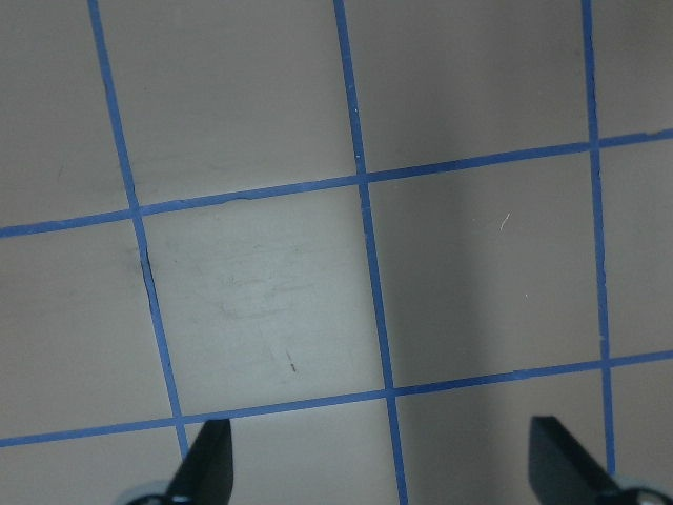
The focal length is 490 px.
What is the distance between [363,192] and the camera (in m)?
0.508

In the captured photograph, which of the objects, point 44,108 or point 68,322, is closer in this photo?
point 44,108

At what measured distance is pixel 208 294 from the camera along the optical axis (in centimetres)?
52.6

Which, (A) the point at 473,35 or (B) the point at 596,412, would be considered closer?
(A) the point at 473,35

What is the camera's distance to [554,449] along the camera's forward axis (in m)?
0.127

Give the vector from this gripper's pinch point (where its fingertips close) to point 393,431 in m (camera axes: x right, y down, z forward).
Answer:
(0.048, 0.146, 0.391)

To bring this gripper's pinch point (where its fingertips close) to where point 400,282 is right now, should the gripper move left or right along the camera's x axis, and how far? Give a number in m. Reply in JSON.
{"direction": "right", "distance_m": 0.052}

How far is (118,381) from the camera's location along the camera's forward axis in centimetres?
54.2

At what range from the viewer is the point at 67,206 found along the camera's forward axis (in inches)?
20.12

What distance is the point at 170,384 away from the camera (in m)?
0.542

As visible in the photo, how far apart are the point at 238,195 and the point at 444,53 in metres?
0.254

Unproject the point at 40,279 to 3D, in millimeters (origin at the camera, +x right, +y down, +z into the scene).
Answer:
(-324, 30, 523)

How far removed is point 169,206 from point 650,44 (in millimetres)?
516

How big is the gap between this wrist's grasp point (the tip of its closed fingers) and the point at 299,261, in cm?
36.8

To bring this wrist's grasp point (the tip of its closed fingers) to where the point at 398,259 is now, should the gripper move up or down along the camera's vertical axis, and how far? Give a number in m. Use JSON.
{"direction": "up", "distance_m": 0.050}

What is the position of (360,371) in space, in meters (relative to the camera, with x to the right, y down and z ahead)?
(0.021, 0.134, 0.540)

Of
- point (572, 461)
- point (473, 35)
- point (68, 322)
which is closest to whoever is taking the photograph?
point (572, 461)

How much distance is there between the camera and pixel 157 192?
0.508m

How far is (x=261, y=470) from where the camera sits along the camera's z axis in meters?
0.559

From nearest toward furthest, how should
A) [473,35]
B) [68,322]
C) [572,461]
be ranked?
[572,461] < [473,35] < [68,322]

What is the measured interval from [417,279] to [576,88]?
251 mm

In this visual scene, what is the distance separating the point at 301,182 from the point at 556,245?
279 mm

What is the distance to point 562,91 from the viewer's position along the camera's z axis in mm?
491

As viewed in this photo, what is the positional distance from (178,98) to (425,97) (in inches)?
9.86

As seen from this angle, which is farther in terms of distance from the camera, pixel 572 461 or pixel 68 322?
pixel 68 322

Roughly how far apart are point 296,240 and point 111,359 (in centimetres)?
24.5

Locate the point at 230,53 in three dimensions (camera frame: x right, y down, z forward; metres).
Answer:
(-0.110, -0.198, 0.486)
